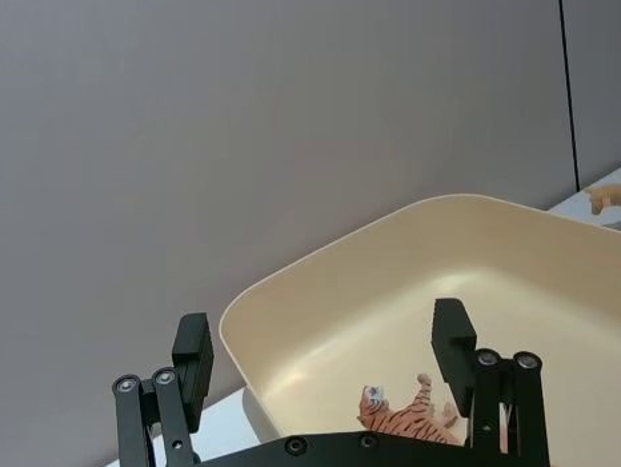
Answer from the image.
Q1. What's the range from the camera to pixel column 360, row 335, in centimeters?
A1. Looks like 41.8 centimeters.

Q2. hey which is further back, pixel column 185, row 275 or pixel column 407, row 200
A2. It would be pixel column 407, row 200.

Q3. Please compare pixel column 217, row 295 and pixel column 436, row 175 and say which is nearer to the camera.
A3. Should be pixel column 217, row 295.

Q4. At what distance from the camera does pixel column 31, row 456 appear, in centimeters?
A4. About 36.7 centimeters from the camera.

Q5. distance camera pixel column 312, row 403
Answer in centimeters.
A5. 36.9 centimeters from the camera.

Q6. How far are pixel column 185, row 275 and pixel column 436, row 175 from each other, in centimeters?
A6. I'd say 24.2 centimeters.

